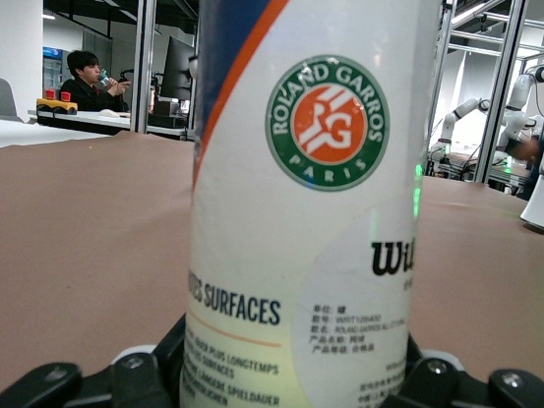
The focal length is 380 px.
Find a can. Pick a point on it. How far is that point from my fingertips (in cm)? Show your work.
Where the fingertips would meet: at (293, 336), depth: about 16.4 cm
Can: at (318, 40), depth: about 8.3 cm
Forward = object depth - fingertip depth = 8.3 - 16.4 = -8.1 cm
Right of the fingertips: about 1.0 cm
Down from the fingertips: about -9.5 cm
Straight-line distance = sqrt(forward^2 + right^2 + down^2) = sqrt((-8.1)^2 + 1.0^2 + (-9.5)^2) = 12.5 cm
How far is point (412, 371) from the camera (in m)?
0.110
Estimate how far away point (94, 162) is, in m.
0.677
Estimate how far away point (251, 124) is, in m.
0.087
